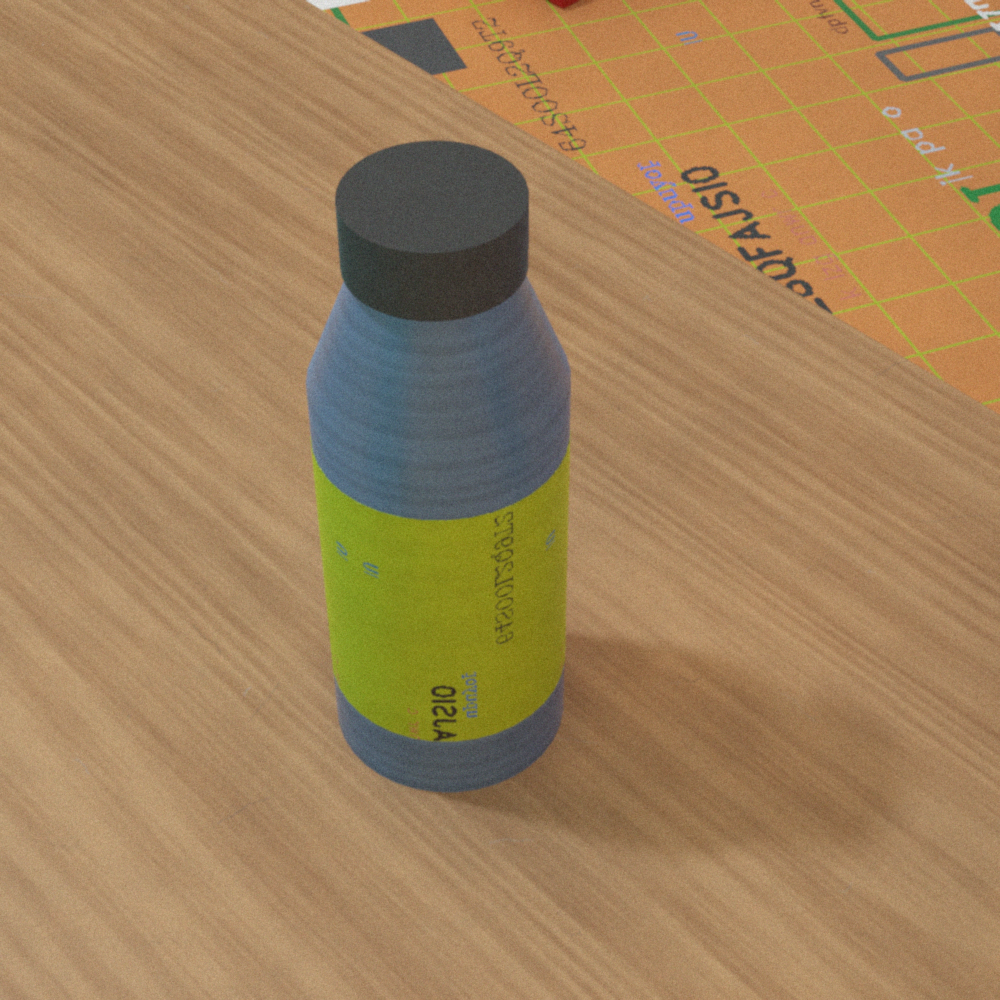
sensor-to-pixel (498, 594) distance: 341 mm.
distance from camera to the bottle at pixel (441, 472): 318 mm.
pixel (516, 249) vs pixel (447, 696) nearer: Pixel (516, 249).
distance to pixel (209, 335) minus distance to pixel (125, 786): 97 mm.
straight-line distance the bottle at pixel (441, 472) to pixel (516, 249): 38 mm.
pixel (230, 133) camera depth: 536 mm.
Euclidean distance pixel (209, 335) to pixel (498, 594): 160 mm.
point-to-point distance pixel (230, 133)–pixel (527, 487): 242 mm.
